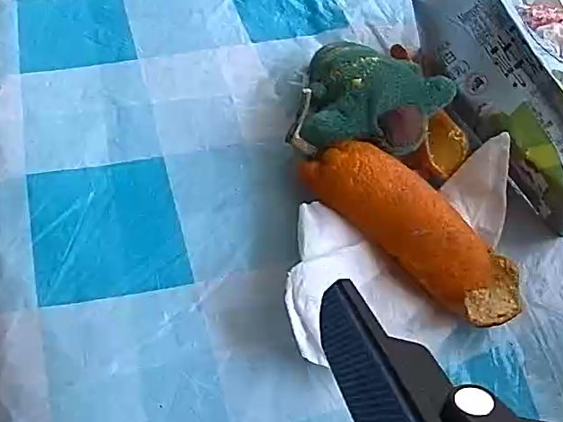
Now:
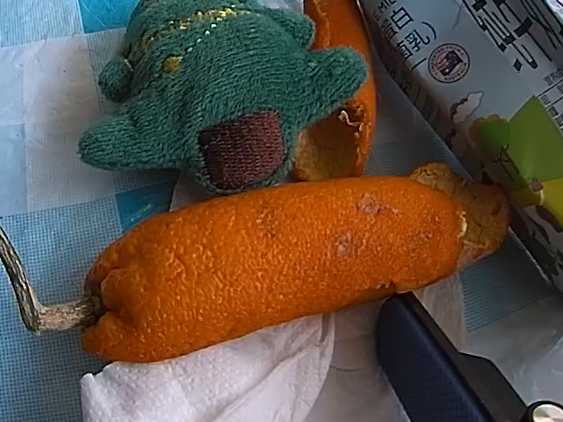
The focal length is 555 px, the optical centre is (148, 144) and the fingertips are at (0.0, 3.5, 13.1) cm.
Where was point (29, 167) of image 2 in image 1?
[240, 119]
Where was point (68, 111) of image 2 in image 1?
[255, 88]
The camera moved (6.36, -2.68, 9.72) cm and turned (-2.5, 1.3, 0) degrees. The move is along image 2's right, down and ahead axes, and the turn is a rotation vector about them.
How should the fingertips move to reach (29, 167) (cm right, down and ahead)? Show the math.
Same point in image 1: (240, 119)
Lens distortion: small
Corrected for the turn = (240, 119) rotated by (2.5, -1.3, 0) degrees = (227, 95)
Shift in x = 227 - 29 = 198 px
Pixels from centre = 227 - 148 = 79 px
Depth = (focal length × move right - pixels from centre × move ahead) / shift = (555 × 6.36 - 79 × 9.72) / 198 = (3529.8 - 767.88) / 198 = 2761.92 / 198 = 13.9 cm
Right of the camera = (x - centre x) × depth / focal length = (29 - 148) × 13.9 / 555 = -3.0 cm
Down from the camera = (y - centre y) × depth / focal length = (167 - 144) × 13.9 / 555 = 0.6 cm
Offset = (right, down, depth) - fingertips = (-3.0, 0.6, 13.9) - (0.0, 3.5, 13.1) = (-3.0, -2.9, 0.8) cm
Between the fingers? no
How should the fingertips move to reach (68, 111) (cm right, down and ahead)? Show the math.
Same point in image 1: (255, 88)
Lens distortion: small
Corrected for the turn = (255, 88) rotated by (2.5, -1.3, 0) degrees = (243, 64)
Shift in x = 243 - 68 = 175 px
Pixels from centre = 243 - 148 = 95 px
Depth = (focal length × move right - pixels from centre × move ahead) / shift = (555 × 6.36 - 95 × 9.72) / 175 = (3529.8 - 923.4) / 175 = 2606.4 / 175 = 14.9 cm
Right of the camera = (x - centre x) × depth / focal length = (68 - 148) × 14.9 / 555 = -2.1 cm
Down from the camera = (y - centre y) × depth / focal length = (111 - 144) × 14.9 / 555 = -0.9 cm
Offset = (right, down, depth) - fingertips = (-2.1, -0.9, 14.9) - (0.0, 3.5, 13.1) = (-2.1, -4.4, 1.8) cm
Between the fingers? no
